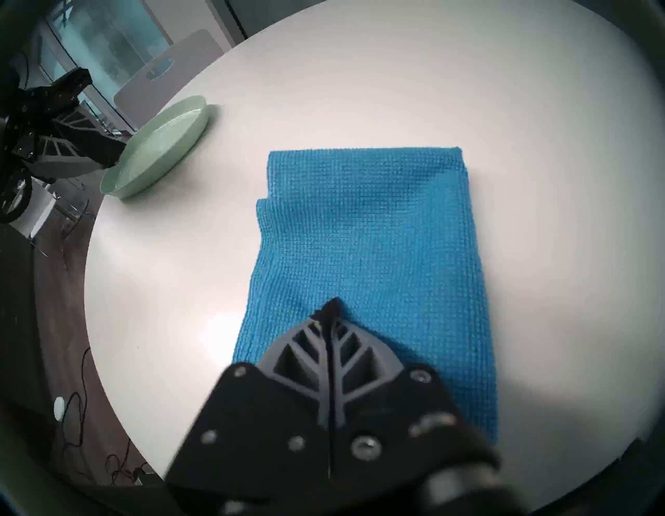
In the depth comparison of the point at 354,22 and the point at 121,218, the closer one is the point at 121,218.
In this image, the depth of the mint-green plate at 161,144 is roughly 327 millimetres.
Along the camera's viewing axis, the point at 289,76 is 297 millimetres out.
The camera depth at the point at 269,65 is 347 millimetres.
From the lens, the point at 502,320 is about 99 millimetres away.
The distance separating the mint-green plate at 161,144 and the point at 499,80 is roughly 405 millimetres.
